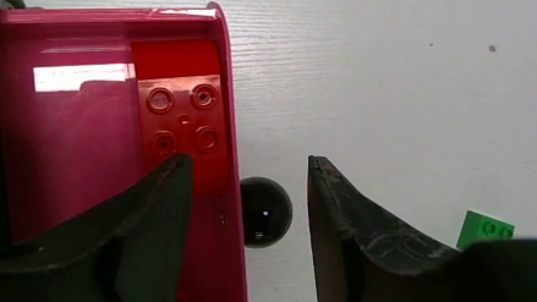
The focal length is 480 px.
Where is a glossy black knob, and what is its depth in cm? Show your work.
Location: (266, 212)
Edges: (266, 179), (266, 246)
Size in the image = 246 − 179 = 67 px
True size ≈ 2.8 cm
Distance from the camera = focal length × true size / size in the image = 480 × 2.8 / 67 = 20.1 cm
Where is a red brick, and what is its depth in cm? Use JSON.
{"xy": [182, 114], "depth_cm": 17.3}
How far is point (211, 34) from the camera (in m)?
0.183
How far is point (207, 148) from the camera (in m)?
0.174
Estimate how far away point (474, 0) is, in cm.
38.6
